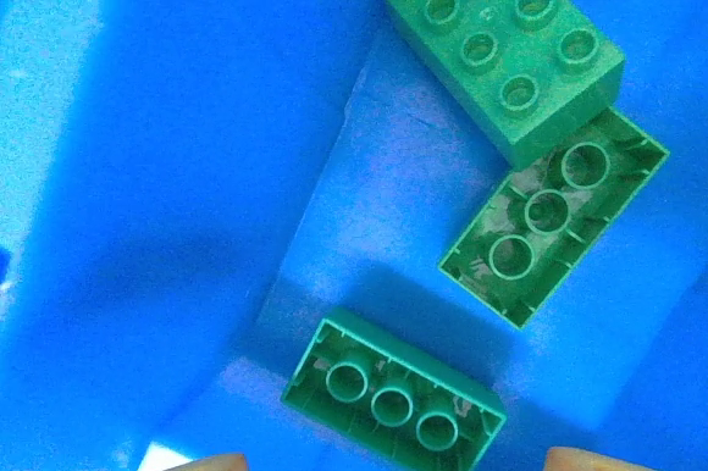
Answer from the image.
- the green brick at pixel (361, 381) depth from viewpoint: 15.4 cm
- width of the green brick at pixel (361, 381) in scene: 3.4 cm
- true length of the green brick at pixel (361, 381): 6.3 cm
